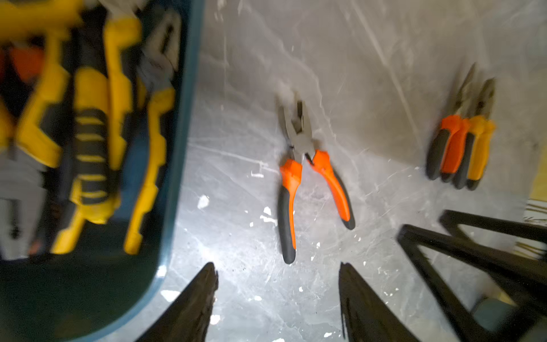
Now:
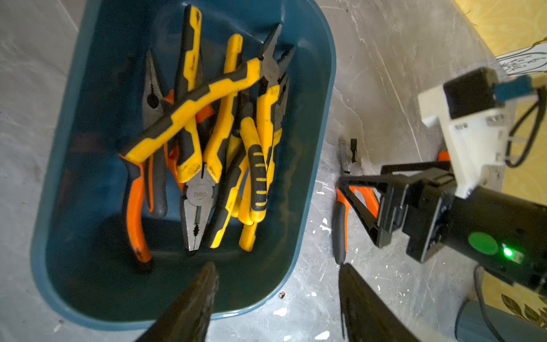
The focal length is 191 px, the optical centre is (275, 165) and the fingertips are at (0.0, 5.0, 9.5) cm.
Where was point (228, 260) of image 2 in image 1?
[107, 264]
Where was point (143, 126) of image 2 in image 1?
out of view
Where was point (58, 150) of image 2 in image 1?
out of view
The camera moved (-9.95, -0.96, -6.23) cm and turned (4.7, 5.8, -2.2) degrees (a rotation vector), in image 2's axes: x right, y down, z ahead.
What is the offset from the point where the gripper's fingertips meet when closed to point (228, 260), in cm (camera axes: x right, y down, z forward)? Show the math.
In image 1: (107, 264)
Lens distortion: small
Corrected for the turn = (107, 264) rotated by (-4.7, -5.8, 2.2) degrees = (54, 289)
Shift in x = 54 - 228 = -174 px
Pixels from centre = 54 - 275 = -221 px
Depth = (focal length * move right - pixels from centre * move ahead) / shift = (191 * (-9.95) - (-221) * (-6.23)) / (-174) = (-1900.45 - 1376.83) / (-174) = -3277.28 / (-174) = 18.8 cm
Right of the camera ≈ -4.6 cm
Down from the camera ≈ 8.8 cm
From the fingertips = (right, down, depth) - fingertips = (-4.6, 8.8, 18.8) - (0.0, 5.0, 9.5) = (-4.6, 3.8, 9.3) cm
Between the fingers? no
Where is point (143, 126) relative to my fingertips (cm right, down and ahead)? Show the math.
In image 1: out of view, so can't triangulate
Estimated depth ≈ 15.3 cm
Right of the camera ≈ -10.6 cm
Down from the camera ≈ -2.9 cm
From the fingertips = (right, down, depth) - fingertips = (-10.6, -2.9, 15.3) - (0.0, 5.0, 9.5) = (-10.6, -7.9, 5.8) cm
Between the fingers? no
